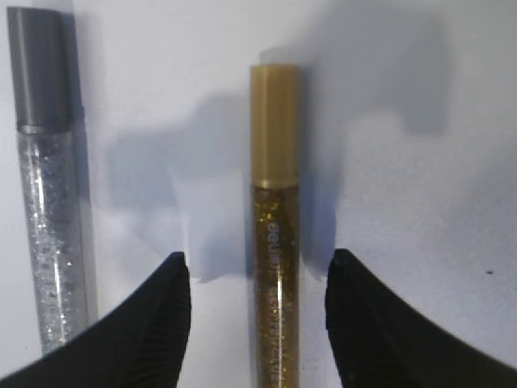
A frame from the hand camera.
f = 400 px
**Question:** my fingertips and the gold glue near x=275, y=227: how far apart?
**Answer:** Distance is 1.6 cm.

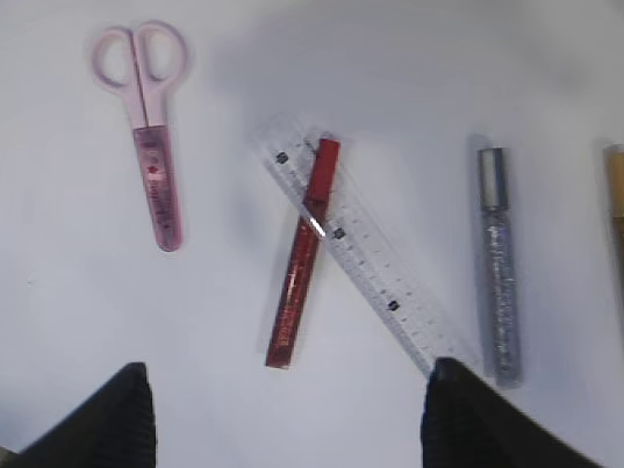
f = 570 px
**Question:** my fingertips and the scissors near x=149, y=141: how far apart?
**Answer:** Distance is 22.6 cm.

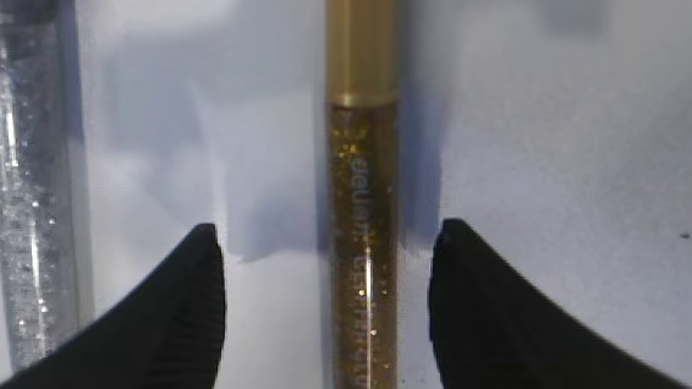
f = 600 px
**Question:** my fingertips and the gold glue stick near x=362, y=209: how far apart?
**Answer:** Distance is 1.2 cm.

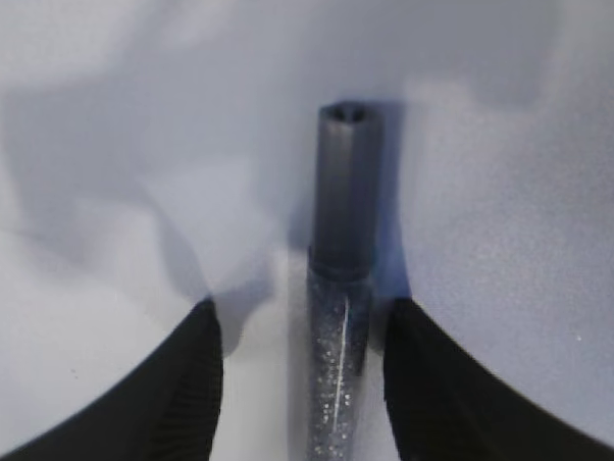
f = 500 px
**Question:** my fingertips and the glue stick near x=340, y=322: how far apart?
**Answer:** Distance is 1.7 cm.

